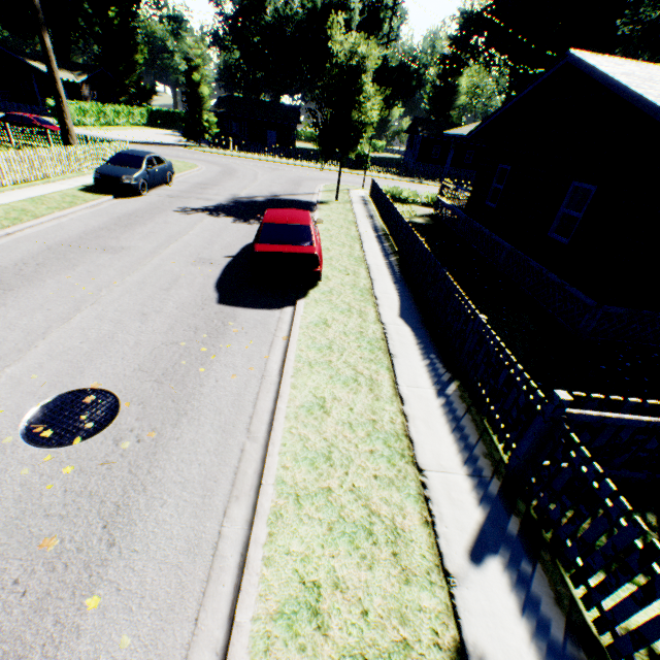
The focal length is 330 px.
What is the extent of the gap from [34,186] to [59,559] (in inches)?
673

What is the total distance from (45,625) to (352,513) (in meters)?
2.97

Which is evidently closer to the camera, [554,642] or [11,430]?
[554,642]

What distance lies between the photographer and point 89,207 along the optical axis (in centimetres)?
1303

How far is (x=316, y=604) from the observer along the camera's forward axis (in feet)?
10.4

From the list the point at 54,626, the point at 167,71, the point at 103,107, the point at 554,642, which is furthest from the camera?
the point at 167,71

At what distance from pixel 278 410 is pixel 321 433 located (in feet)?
2.53

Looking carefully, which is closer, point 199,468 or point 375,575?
point 375,575

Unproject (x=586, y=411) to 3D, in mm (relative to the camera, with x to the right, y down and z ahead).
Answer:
(3215, 1029, 4141)

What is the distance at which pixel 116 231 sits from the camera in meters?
11.2

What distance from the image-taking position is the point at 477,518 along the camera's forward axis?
162 inches

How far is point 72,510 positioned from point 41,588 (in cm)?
73

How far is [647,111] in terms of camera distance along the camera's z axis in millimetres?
7098

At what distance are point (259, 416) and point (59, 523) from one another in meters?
2.54

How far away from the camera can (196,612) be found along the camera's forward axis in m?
3.09

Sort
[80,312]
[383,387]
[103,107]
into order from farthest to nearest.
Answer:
[103,107]
[80,312]
[383,387]

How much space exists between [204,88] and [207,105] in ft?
5.06

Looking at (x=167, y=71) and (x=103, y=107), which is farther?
(x=167, y=71)

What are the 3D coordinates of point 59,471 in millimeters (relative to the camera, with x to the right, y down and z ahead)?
(-3291, 1724, 4012)

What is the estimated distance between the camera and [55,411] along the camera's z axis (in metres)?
4.73

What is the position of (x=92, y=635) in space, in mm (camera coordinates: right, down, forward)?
(-2058, 2648, 2857)

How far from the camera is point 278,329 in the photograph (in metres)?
7.39

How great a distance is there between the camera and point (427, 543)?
12.4 ft
